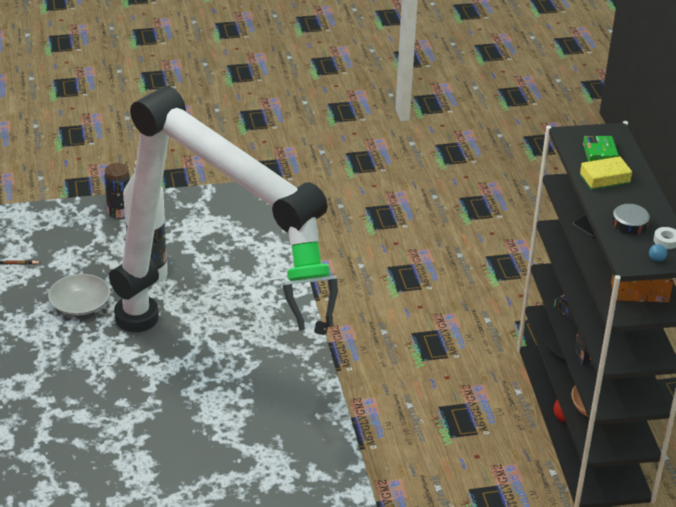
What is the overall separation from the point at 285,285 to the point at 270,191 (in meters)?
0.184

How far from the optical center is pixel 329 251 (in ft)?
15.729

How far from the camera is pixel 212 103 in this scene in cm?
544.5

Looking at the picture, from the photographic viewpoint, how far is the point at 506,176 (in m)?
5.142

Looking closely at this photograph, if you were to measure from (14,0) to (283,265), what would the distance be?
2.832m

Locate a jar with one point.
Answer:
(116, 188)

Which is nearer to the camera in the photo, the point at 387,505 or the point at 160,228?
the point at 160,228

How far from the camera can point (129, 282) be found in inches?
130.25

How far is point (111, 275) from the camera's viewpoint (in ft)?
10.963

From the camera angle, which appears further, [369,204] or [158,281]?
[369,204]

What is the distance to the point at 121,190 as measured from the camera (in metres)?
3.672

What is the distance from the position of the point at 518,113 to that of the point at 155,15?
148.8cm

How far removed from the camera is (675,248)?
358.3cm

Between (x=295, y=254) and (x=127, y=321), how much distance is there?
56.6cm

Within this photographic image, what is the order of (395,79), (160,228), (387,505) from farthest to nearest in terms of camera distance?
(395,79), (387,505), (160,228)

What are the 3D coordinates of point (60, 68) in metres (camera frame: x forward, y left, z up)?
(5.605, 1.012, 0.676)

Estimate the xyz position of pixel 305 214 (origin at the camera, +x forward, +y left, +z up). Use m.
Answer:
(2.969, 0.063, 0.076)

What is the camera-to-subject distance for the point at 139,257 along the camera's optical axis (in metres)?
3.276
